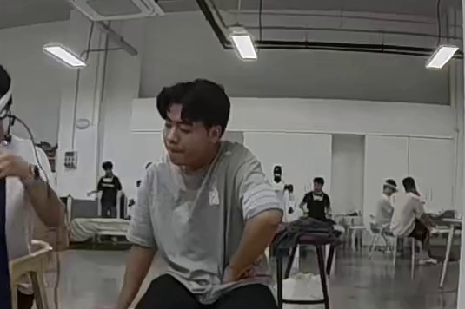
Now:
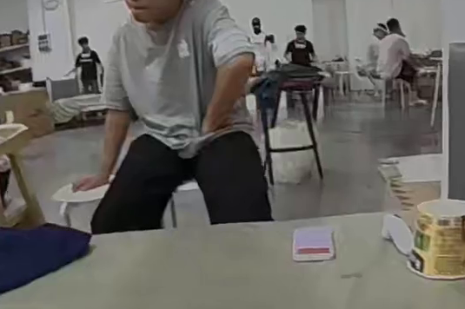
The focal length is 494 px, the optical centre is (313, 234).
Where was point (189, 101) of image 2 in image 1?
[214, 249]
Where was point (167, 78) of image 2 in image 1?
[194, 222]
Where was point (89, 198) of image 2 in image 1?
out of view
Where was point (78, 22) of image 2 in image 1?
[106, 145]
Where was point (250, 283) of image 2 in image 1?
out of view
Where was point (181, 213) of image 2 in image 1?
out of view
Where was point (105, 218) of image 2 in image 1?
out of view
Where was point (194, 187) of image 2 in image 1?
out of view
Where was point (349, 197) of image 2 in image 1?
out of view
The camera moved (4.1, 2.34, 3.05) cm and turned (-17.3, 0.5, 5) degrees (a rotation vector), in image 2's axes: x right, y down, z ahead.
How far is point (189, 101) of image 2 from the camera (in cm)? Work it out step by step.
Match in image 1: (214, 249)
Lens distortion: too large to triangulate
Estimated depth ≈ 150.2 cm
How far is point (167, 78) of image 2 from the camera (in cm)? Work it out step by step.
Match in image 1: (194, 222)
Lens distortion: too large to triangulate
Estimated depth ≈ 147.1 cm
